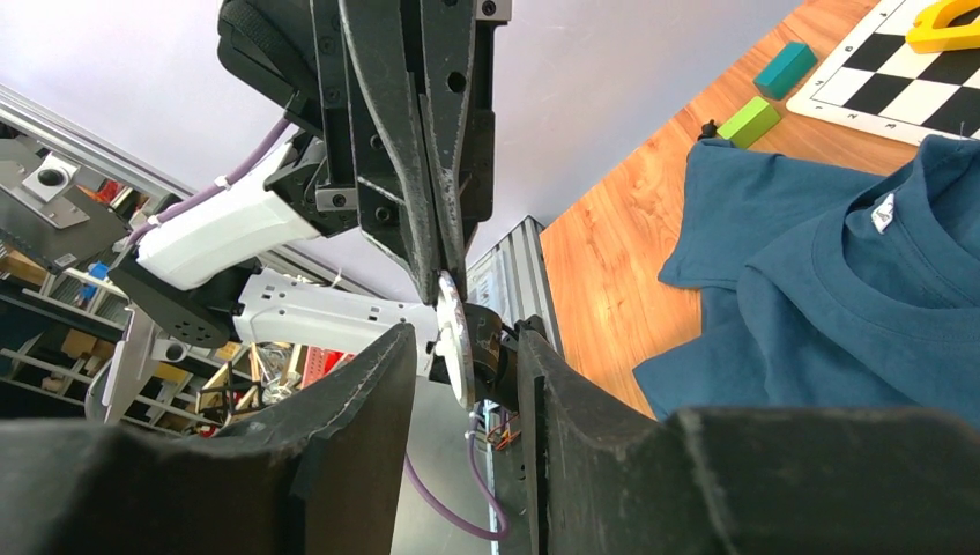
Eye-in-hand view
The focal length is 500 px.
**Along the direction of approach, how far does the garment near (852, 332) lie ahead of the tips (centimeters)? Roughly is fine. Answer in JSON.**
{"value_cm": 8}

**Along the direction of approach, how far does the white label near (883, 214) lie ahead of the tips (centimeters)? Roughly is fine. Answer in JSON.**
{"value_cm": 14}

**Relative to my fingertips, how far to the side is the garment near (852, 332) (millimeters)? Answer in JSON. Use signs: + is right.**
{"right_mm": 225}

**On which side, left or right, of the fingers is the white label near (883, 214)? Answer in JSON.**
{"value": "right"}

